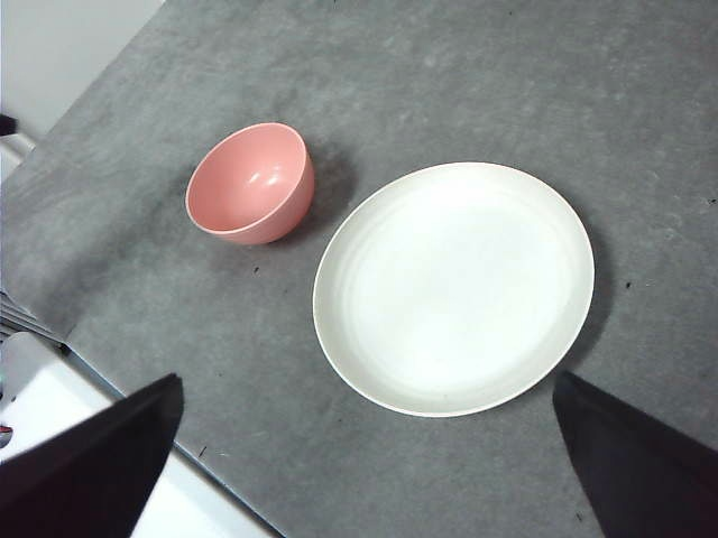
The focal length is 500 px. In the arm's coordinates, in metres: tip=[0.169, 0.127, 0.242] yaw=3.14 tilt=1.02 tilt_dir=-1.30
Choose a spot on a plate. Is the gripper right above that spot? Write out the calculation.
Plate: pixel (454, 286)
Where the gripper would land: (520, 519)
Offset right in the image ≈ -0.020 m
Offset up in the image ≈ 0.156 m
Image right, in the arm's axes = (cos(yaw), sin(yaw)) = (cos(3.14), sin(3.14)) = (-1.000, 0.002)
Image up, in the arm's axes = (-sin(yaw), cos(yaw)) = (-0.002, -1.000)
Move = offset right × image right + offset up × image up = -0.020 × (-1.000, 0.002) + 0.156 × (-0.002, -1.000) = (0.020, -0.156) m
New position = tip + move = (0.169, 0.127) + (0.020, -0.156) = (0.189, -0.029) m
Distance to move = √(0.020² + (-0.156)²) = 0.157 m
Lined up (within 0.02 m)? 0.157 ≥ 0.02, so no
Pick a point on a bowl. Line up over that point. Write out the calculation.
Bowl: pixel (249, 183)
Where the gripper would land: (520, 519)
Offset right in the image ≈ -0.206 m
Offset up in the image ≈ 0.305 m
Image right, in the arm's axes = (cos(yaw), sin(yaw)) = (cos(3.14), sin(3.14)) = (-1.000, 0.002)
Image up, in the arm's axes = (-sin(yaw), cos(yaw)) = (-0.002, -1.000)
Move = offset right × image right + offset up × image up = -0.206 × (-1.000, 0.002) + 0.305 × (-0.002, -1.000) = (0.205, -0.305) m
New position = tip + move = (0.169, 0.127) + (0.205, -0.305) = (0.374, -0.178) m
Distance to move = √(0.205² + (-0.305)²) = 0.367 m
Lined up already (within 0.02 m)? 0.367 ≥ 0.02, so no
